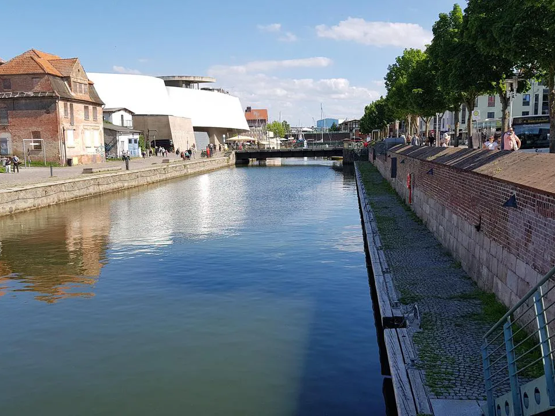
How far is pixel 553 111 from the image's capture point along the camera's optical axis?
15.9 meters

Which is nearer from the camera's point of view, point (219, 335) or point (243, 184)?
point (219, 335)

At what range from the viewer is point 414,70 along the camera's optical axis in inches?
1586

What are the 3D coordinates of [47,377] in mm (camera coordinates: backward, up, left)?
(-9574, -3050, 4151)

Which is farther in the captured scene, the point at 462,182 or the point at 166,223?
the point at 166,223

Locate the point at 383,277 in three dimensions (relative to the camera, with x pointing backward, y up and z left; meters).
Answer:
(-12.79, -1.69, -2.59)

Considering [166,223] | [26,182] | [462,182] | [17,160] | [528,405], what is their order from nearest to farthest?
[528,405], [462,182], [166,223], [26,182], [17,160]

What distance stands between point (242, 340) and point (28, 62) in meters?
47.5

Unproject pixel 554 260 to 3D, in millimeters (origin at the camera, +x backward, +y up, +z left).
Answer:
(-8021, -816, -4267)

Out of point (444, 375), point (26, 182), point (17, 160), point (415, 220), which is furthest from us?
point (17, 160)

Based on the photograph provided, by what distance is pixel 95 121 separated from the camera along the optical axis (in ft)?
184

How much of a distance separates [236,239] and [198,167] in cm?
4189

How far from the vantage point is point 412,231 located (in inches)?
753

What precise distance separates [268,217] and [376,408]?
62.6 ft

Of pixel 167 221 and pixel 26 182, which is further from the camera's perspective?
pixel 26 182

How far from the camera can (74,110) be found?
51.4 m

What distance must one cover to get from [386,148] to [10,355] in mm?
40043

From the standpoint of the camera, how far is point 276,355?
10.3 meters

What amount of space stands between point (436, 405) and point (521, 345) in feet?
8.58

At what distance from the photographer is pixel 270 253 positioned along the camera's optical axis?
18681mm

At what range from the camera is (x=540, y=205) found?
871 cm

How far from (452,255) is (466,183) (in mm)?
2184

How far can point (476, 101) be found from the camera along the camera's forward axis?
77.9 metres
